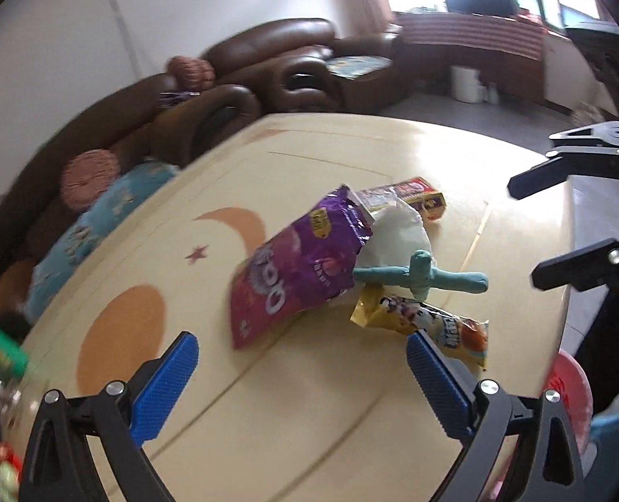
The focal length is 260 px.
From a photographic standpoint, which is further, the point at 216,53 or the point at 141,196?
the point at 216,53

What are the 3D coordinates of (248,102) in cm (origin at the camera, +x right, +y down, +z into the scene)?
(-26.2, -65.2, 98.8)

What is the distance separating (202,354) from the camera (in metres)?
0.221

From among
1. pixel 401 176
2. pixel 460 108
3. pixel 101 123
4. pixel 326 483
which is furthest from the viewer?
pixel 460 108

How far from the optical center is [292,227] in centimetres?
21.7

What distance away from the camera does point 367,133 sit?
1.451 ft

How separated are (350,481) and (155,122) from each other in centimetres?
144.8

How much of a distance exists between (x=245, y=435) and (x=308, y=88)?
4.733 feet

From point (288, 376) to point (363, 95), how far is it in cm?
165.7

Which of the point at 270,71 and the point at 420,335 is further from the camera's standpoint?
the point at 270,71

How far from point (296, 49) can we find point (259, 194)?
1.910 meters

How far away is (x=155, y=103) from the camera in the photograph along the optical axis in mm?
1129

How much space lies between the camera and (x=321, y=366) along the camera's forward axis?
7.40 inches

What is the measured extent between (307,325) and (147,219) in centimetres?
44.5

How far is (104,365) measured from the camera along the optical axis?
0.781ft

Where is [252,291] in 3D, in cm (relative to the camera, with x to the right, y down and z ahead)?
(-5.0, 3.6, 22.2)

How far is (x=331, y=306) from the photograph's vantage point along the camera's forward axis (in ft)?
0.730

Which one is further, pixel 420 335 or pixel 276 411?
pixel 276 411

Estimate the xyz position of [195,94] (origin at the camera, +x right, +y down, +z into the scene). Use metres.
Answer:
(-0.631, -0.887, 1.178)

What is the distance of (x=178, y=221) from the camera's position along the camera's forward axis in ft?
1.375

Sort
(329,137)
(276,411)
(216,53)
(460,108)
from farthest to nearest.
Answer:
(460,108) > (216,53) > (329,137) > (276,411)

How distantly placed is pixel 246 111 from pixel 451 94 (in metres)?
1.837

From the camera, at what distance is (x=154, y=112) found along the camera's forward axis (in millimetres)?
1148
